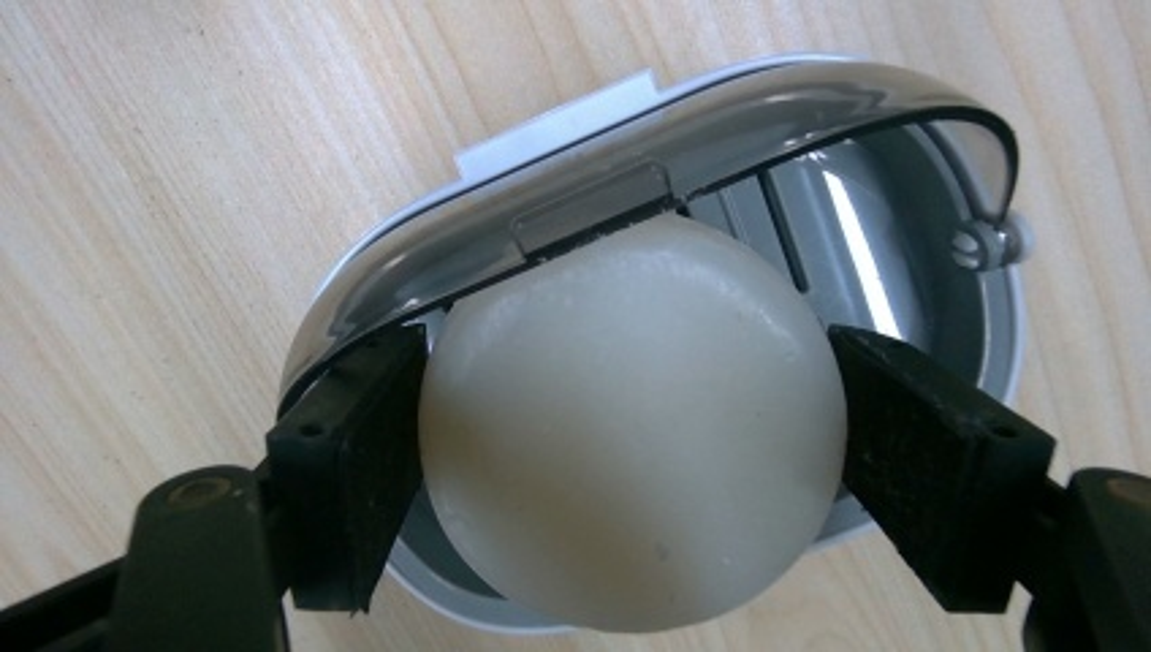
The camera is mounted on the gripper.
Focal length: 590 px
<question>Teleop here, how wide is the smooth white ball so I can set the jaws, in mm? Roughly is fine.</question>
<answer>around 58mm</answer>
<question>Need depth of the smooth white ball from the camera. I need it in mm. Roughly is fine.</question>
<answer>around 76mm</answer>
